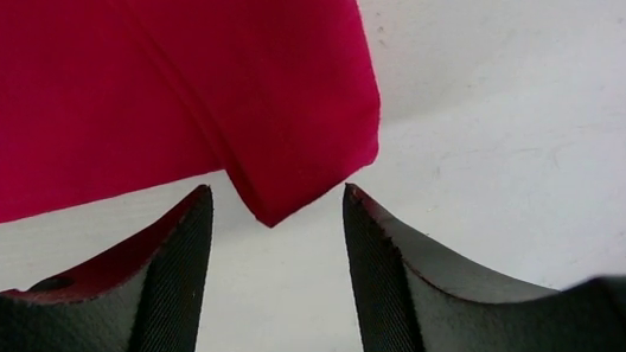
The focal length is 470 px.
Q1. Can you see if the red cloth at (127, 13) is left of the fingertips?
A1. yes

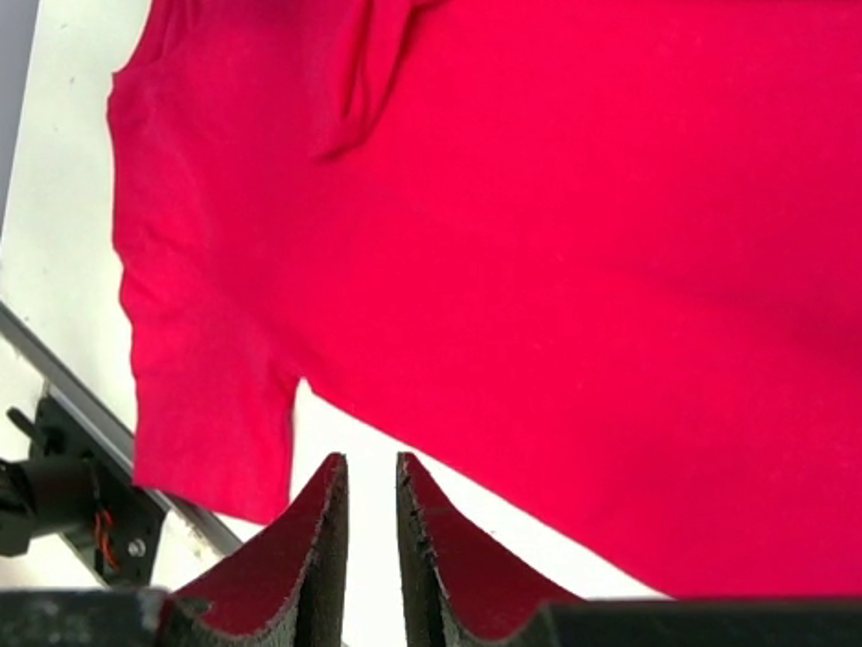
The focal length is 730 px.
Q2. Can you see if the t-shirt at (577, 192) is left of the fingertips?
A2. no

